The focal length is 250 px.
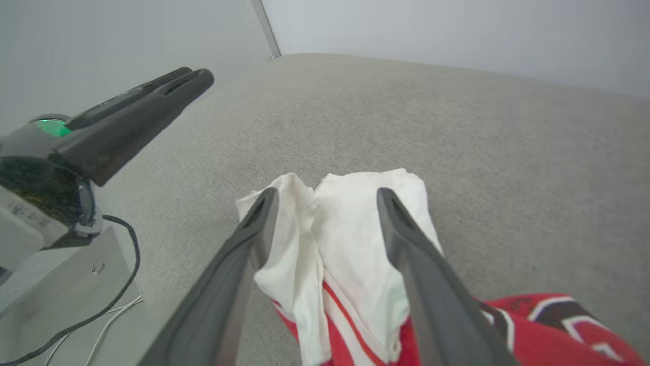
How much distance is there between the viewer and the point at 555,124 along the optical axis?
0.238 m

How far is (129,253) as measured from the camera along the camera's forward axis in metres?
0.296

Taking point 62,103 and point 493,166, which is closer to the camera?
point 493,166

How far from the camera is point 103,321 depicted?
0.615m

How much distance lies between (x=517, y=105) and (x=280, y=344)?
0.335 meters

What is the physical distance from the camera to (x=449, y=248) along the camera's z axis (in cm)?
18.2

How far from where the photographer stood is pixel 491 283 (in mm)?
159

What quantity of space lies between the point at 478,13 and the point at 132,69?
851 mm

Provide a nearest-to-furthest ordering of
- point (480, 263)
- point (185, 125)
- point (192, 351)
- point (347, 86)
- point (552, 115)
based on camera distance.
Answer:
point (192, 351) < point (480, 263) < point (552, 115) < point (347, 86) < point (185, 125)

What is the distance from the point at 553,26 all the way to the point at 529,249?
0.436m

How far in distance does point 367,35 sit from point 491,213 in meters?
0.592

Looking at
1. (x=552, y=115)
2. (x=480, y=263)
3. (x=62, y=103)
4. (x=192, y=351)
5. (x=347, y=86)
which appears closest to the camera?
(x=192, y=351)

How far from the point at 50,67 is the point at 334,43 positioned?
0.722m

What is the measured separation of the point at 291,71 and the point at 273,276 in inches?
17.41

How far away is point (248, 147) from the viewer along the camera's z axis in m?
0.337

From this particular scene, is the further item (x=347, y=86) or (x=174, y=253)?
(x=347, y=86)

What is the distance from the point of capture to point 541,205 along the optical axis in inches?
7.25

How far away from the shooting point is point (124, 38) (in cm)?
63.2

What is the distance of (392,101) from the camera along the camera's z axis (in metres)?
0.328

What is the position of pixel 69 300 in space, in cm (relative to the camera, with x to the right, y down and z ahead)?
(-74.5, 35.5, 67.9)

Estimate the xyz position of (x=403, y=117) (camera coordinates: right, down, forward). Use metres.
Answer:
(0.095, -0.074, 0.296)

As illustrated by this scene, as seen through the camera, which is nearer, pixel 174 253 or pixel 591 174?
pixel 591 174

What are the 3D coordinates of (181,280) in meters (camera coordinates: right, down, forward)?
(-0.142, 0.100, 0.242)
